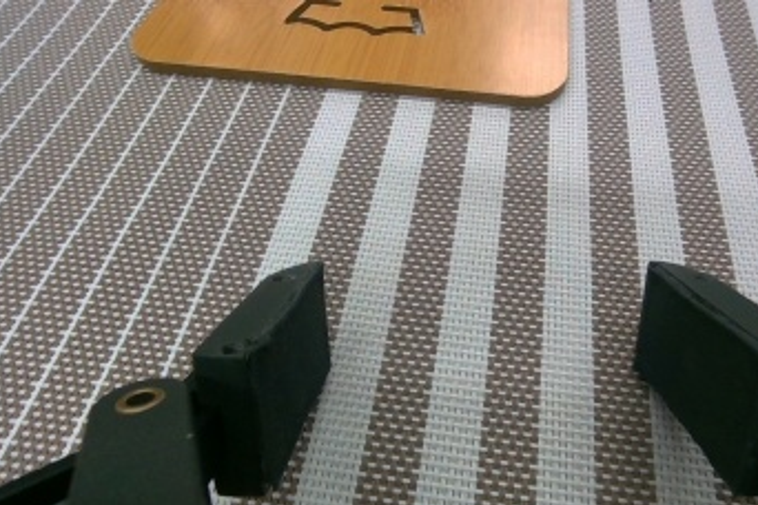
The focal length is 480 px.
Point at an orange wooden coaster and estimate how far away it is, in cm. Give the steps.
Location: (466, 49)
Edges: (136, 52), (566, 52)
Apparent size = 566 - 136 = 430 px
Real size ≈ 13.7 cm
Depth = focal length × real size / apparent size = 480 × 13.7 / 430 = 15.3 cm
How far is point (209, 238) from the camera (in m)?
0.12
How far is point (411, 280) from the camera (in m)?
0.12
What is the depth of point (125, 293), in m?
0.11
